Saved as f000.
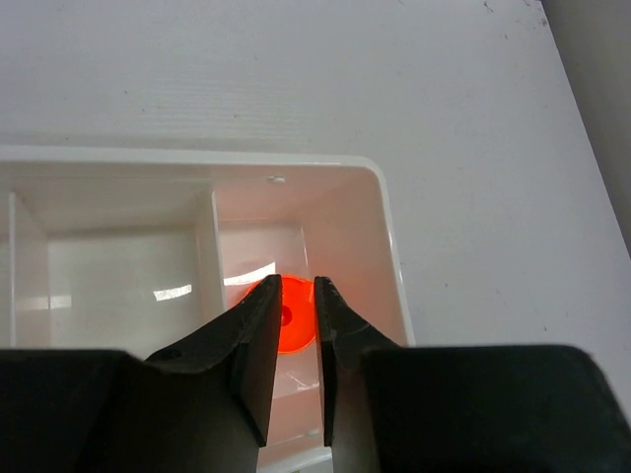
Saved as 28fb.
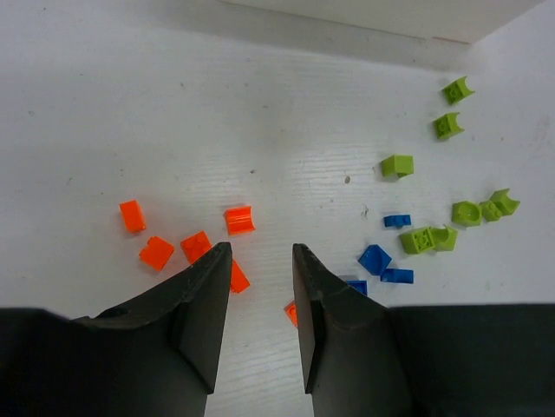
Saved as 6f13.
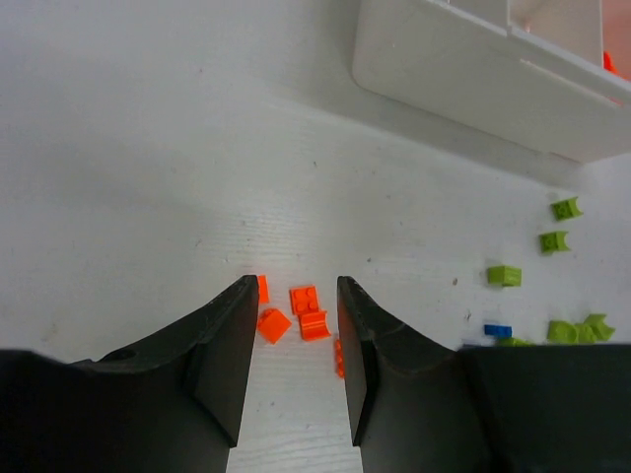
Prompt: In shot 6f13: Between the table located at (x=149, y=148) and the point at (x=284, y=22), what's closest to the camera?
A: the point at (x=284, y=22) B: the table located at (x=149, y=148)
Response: B

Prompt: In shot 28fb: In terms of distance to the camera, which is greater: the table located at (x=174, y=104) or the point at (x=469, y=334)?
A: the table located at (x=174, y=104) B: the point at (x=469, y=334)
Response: A

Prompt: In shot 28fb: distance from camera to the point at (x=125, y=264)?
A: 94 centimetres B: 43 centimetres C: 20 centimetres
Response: C

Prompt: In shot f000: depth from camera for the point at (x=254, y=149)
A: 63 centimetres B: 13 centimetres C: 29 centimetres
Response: C

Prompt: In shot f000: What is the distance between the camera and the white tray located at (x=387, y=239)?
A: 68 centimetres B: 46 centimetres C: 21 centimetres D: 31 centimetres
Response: C

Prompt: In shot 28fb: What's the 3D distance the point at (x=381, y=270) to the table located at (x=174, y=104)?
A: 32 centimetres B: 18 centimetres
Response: B

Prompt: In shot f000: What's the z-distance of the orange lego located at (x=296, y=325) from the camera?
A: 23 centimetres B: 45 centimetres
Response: A

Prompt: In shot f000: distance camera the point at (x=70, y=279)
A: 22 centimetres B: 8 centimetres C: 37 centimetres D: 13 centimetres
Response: A

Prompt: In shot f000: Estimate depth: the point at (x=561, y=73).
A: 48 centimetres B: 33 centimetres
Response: A

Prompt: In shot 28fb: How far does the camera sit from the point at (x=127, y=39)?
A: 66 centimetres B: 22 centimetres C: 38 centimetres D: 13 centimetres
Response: B

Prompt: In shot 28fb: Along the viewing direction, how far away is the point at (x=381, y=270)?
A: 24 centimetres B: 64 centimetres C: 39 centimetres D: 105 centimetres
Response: A

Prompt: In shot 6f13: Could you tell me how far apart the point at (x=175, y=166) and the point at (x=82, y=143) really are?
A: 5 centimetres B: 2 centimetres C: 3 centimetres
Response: A

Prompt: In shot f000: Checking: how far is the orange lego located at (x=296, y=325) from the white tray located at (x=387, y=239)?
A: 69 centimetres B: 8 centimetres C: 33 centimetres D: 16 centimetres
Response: B

